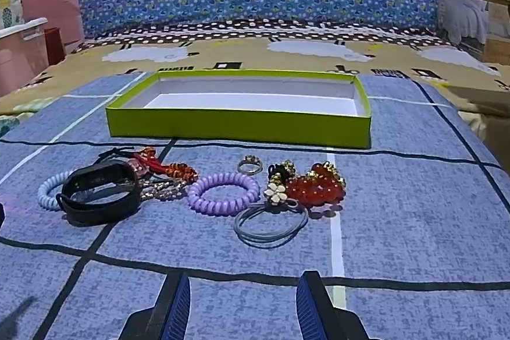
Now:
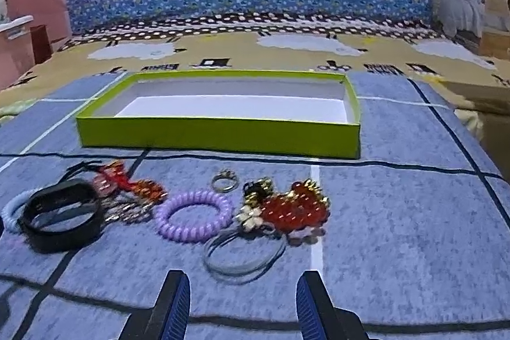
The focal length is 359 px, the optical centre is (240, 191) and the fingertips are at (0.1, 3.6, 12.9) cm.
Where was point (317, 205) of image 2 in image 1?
[335, 183]
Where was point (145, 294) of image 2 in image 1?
[182, 259]
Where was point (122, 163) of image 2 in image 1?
[153, 150]
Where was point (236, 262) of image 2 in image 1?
[264, 231]
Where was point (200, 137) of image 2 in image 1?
[225, 127]
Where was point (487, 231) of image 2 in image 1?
[486, 211]
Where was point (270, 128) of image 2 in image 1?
[289, 120]
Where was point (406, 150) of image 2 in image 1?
[411, 143]
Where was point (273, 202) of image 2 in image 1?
[295, 182]
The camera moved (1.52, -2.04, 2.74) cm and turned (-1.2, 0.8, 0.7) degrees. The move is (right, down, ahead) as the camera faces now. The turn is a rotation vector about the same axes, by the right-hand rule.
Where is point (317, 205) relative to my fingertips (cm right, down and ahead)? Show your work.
Match in image 1: (335, 183)
Lens distortion: small
With the camera's turn undone = (335, 183) rotated by (1.2, -0.8, -0.7) degrees = (330, 174)
Shift in y = 174 − 205 = -31 px
Pixels from centre = 174 − 191 = -17 px
Depth = (focal length × move down − pixels from centre × move ahead) / shift = (359 × (-2.04) − (-17) × 2.74) / (-31) = (-732.36 − (-46.58)) / (-31) = -685.78 / (-31) = 22.1 cm
Right of the camera = (x − centre x) × depth / focal length = (317 − 240) × 22.1 / 359 = 4.7 cm
Down from the camera = (y − centre y) × depth / focal length = (205 − 191) × 22.1 / 359 = 0.9 cm
Offset = (right, down, depth) − fingertips = (4.7, 0.9, 22.1) − (0.1, 3.6, 12.9) = (4.6, -2.7, 9.2) cm
Between the fingers? no
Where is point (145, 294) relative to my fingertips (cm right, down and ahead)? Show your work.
Match in image 1: (182, 259)
Lens distortion: too large to triangulate
Estimated depth ≈ 18.9 cm
Right of the camera ≈ -5.3 cm
Down from the camera ≈ 5.7 cm
Offset = (right, down, depth) − fingertips = (-5.3, 5.7, 18.9) − (0.1, 3.6, 12.9) = (-5.4, 2.1, 6.0) cm
Between the fingers? no
